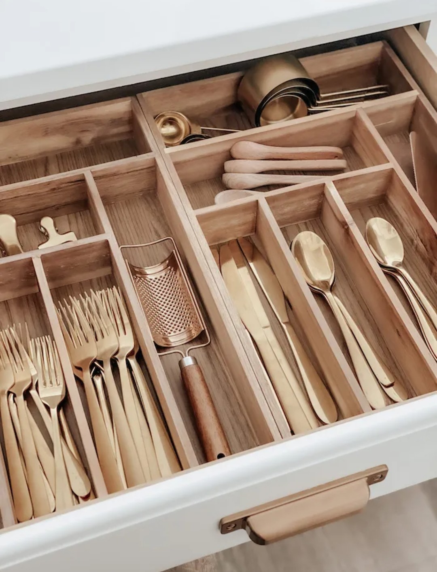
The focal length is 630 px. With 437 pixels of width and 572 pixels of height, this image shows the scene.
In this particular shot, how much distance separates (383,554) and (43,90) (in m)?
0.95

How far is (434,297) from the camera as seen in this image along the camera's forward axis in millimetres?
852

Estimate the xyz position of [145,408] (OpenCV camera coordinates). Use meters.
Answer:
(-0.09, 0.15, 0.75)

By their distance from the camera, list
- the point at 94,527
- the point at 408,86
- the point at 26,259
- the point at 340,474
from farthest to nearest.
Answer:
the point at 408,86, the point at 26,259, the point at 340,474, the point at 94,527

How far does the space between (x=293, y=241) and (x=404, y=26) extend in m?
0.35

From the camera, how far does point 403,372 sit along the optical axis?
79 centimetres

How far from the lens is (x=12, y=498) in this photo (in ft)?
2.24

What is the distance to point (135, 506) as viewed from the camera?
523mm

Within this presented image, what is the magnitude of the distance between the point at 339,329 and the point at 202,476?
13.8 inches

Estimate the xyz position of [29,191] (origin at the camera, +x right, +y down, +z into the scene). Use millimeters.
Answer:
(-263, -132, 877)

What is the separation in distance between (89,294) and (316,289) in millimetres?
311

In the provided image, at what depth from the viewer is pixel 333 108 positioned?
989mm

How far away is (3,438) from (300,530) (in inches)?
14.2

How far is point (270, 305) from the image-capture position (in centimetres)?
84

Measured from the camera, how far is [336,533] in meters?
1.14

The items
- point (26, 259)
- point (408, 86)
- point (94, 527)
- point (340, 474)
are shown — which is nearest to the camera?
point (94, 527)

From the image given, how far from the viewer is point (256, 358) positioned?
0.72m

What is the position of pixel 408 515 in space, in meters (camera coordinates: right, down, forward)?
(0.35, 0.42, 1.15)

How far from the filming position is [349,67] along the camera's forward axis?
1019 millimetres

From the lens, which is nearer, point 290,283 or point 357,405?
point 357,405

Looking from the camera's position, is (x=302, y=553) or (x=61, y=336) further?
(x=302, y=553)

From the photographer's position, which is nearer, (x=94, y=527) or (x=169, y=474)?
(x=94, y=527)

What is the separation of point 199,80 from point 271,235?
0.30 metres
